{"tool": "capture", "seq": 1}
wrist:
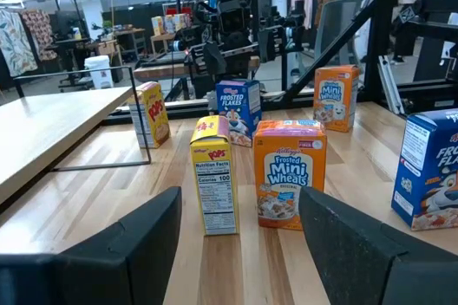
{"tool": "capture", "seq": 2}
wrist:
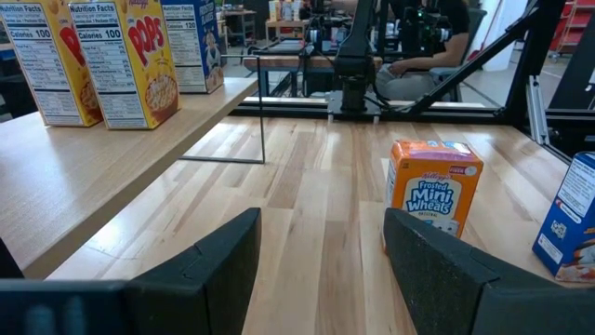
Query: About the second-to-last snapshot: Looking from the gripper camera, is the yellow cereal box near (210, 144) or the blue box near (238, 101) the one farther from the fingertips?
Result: The blue box.
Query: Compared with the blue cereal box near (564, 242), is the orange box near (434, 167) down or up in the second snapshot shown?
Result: Up.
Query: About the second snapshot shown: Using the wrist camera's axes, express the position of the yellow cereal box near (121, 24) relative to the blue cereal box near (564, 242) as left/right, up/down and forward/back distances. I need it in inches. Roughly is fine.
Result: Left 15 in / up 7 in / back 2 in.
